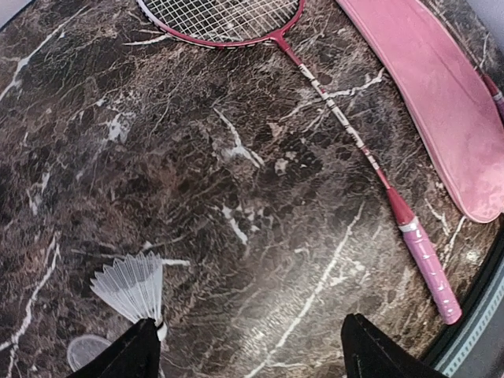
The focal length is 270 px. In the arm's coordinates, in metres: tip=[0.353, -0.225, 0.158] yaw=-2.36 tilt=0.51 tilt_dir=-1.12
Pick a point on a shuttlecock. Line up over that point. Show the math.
Shuttlecock: at (128, 285)
Spot straight below the gripper: (221, 260)
Offset right in the picture ≈ -0.087 m
Offset up in the picture ≈ -0.024 m
Picture right, in the arm's axes = (cos(yaw), sin(yaw)) = (cos(-2.36), sin(-2.36)) = (-0.710, -0.704)
Picture up, in the arm's axes = (-sin(yaw), cos(yaw)) = (0.704, -0.710)
Move = offset right · picture right + offset up · picture up = -0.087 · (-0.710, -0.704) + (-0.024) · (0.704, -0.710) = (0.045, 0.078) m
Target = tip + move = (0.353, -0.225) + (0.045, 0.078) = (0.398, -0.147) m
Distance to move = √(0.045² + 0.078²) = 0.090 m
Already lined up (within 0.02 m)? 0.090 ≥ 0.02, so no
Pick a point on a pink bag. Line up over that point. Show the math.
Pink bag: at (449, 101)
Spot straight below the gripper: (221, 260)
Offset right in the picture ≈ 0.325 m
Offset up in the picture ≈ 0.188 m
Picture right, in the arm's axes = (cos(yaw), sin(yaw)) = (cos(-2.36), sin(-2.36)) = (-0.710, -0.704)
Picture up, in the arm's axes = (-sin(yaw), cos(yaw)) = (0.704, -0.710)
Move = offset right · picture right + offset up · picture up = 0.325 · (-0.710, -0.704) + 0.188 · (0.704, -0.710) = (-0.098, -0.362) m
Target = tip + move = (0.353, -0.225) + (-0.098, -0.362) = (0.255, -0.587) m
Distance to move = √((-0.098)² + (-0.362)²) = 0.375 m
Already lined up (within 0.02 m)? 0.375 ≥ 0.02, so no
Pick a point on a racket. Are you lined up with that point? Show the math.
Racket: at (216, 24)
Spot straight below the gripper: (221, 260)
Offset right in the picture ≈ -0.005 m
Offset up in the picture ≈ 0.240 m
Picture right, in the arm's axes = (cos(yaw), sin(yaw)) = (cos(-2.36), sin(-2.36)) = (-0.710, -0.704)
Picture up, in the arm's axes = (-sin(yaw), cos(yaw)) = (0.704, -0.710)
Move = offset right · picture right + offset up · picture up = -0.005 · (-0.710, -0.704) + 0.240 · (0.704, -0.710) = (0.173, -0.167) m
Target = tip + move = (0.353, -0.225) + (0.173, -0.167) = (0.526, -0.392) m
Distance to move = √(0.173² + (-0.167)²) = 0.240 m
Lined up (within 0.02 m)? 0.240 ≥ 0.02, so no
